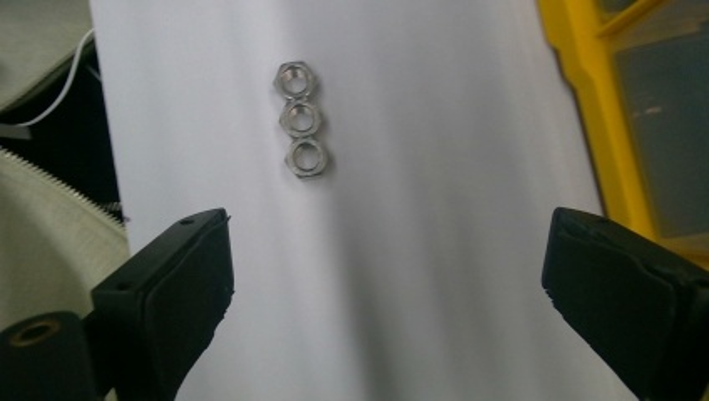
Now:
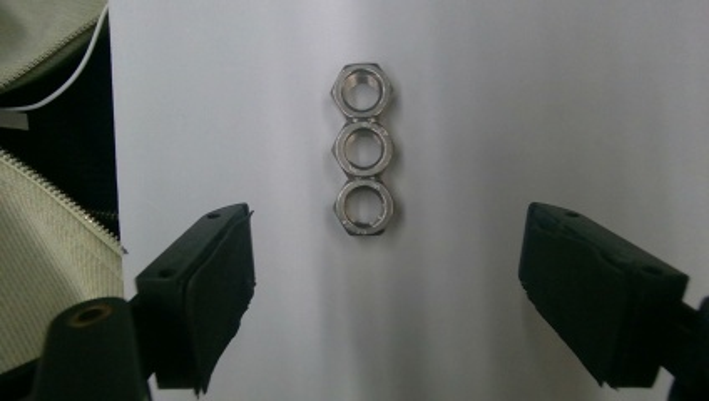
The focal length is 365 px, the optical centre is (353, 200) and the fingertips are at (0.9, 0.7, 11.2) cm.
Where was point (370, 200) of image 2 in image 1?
[310, 151]
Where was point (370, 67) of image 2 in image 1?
[298, 64]
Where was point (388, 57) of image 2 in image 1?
[311, 57]
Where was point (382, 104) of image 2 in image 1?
[309, 88]
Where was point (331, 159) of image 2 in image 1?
[279, 128]
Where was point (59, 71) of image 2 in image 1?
[47, 93]
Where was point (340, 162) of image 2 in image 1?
[286, 129]
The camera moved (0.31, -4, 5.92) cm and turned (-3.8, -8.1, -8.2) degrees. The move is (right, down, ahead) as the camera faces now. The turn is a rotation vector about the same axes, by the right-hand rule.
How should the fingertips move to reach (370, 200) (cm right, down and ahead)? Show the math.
Match in image 1: (310, 151)
Lens distortion: small
Without the rotation = (310, 151) rotated by (3.8, 8.1, 8.2) degrees = (371, 124)
Disparity in y = 124 - 200 = -76 px
Pixels from centre = 124 - 200 = -76 px
Depth = (focal length * move down - pixels from centre * move ahead) / disparity = (365 * (-4) - (-76) * 5.92) / (-76) = (-1460 - (-449.92)) / (-76) = -1010.08 / (-76) = 13.3 cm
Right of the camera = (x - centre x) * depth / focal length = (370 - 353) * 13.3 / 365 = 0.6 cm
Down from the camera = (y - centre y) * depth / focal length = (200 - 200) * 13.3 / 365 = 0.0 cm
Offset = (right, down, depth) - fingertips = (0.6, 0.0, 13.3) - (0.9, 0.7, 11.2) = (-0.3, -0.7, 2.1) cm
If I closed now, would that point be between the fingertips? no
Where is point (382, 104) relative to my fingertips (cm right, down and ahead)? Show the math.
Match in image 1: (309, 88)
Lens distortion: small
Without the rotation = (309, 88) rotated by (3.8, 8.1, 8.2) degrees = (379, 60)
Disparity in y = 60 - 104 = -44 px
Pixels from centre = 60 - 200 = -140 px
Depth = (focal length * move down - pixels from centre * move ahead) / disparity = (365 * (-4) - (-140) * 5.92) / (-44) = (-1460 - (-828.8)) / (-44) = -631.2 / (-44) = 14.3 cm
Right of the camera = (x - centre x) * depth / focal length = (382 - 353) * 14.3 / 365 = 1.1 cm
Down from the camera = (y - centre y) * depth / focal length = (104 - 200) * 14.3 / 365 = -3.8 cm
Offset = (right, down, depth) - fingertips = (1.1, -3.8, 14.3) - (0.9, 0.7, 11.2) = (0.2, -4.5, 3.1) cm
If I closed now, would that point be between the fingertips? no
